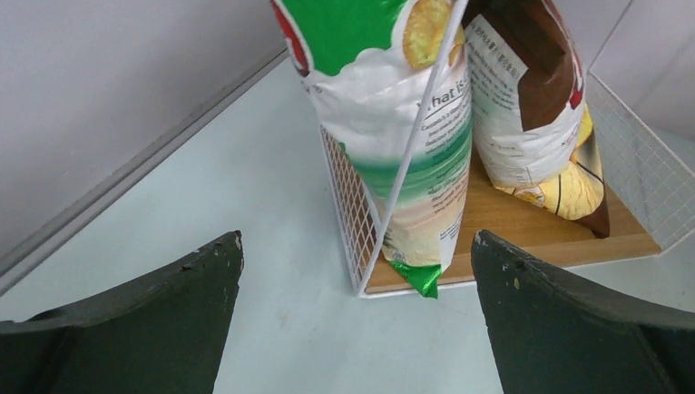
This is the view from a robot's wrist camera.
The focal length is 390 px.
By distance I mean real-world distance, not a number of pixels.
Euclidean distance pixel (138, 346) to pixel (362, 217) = 21.0 centimeters.
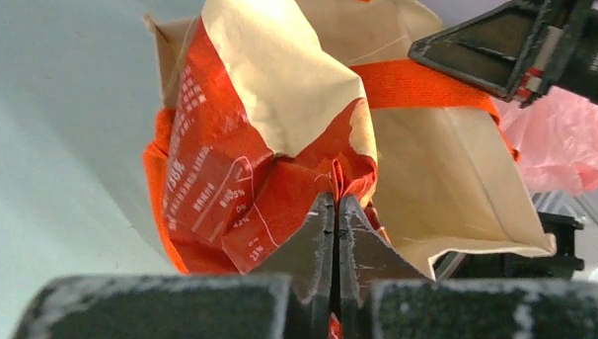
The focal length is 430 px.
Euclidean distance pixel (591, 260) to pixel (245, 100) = 40.9 centimeters.
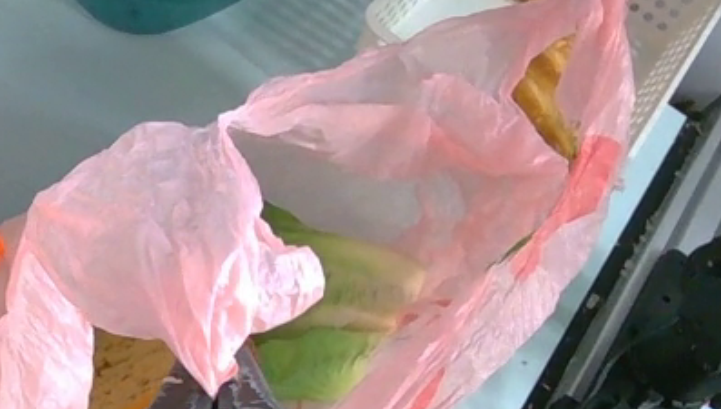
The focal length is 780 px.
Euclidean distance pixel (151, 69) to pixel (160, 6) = 5.5 centimeters.
